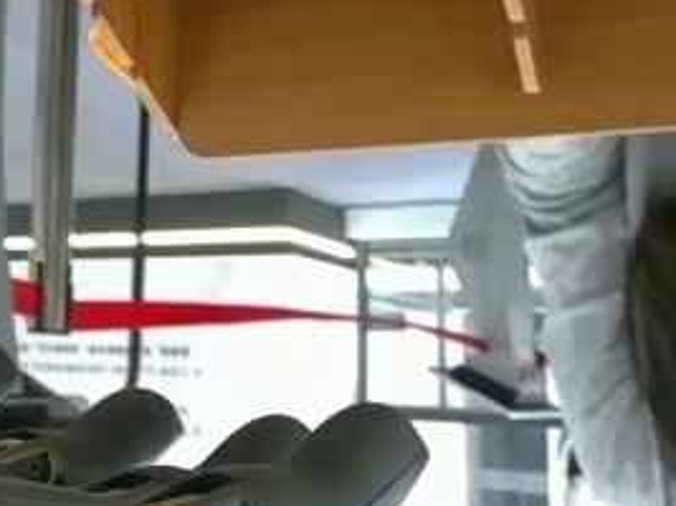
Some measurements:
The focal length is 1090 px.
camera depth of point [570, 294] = 82.6cm
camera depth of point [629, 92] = 26.2cm
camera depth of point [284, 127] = 28.0cm
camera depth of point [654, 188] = 77.9cm
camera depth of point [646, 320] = 76.6cm
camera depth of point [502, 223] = 377.0cm
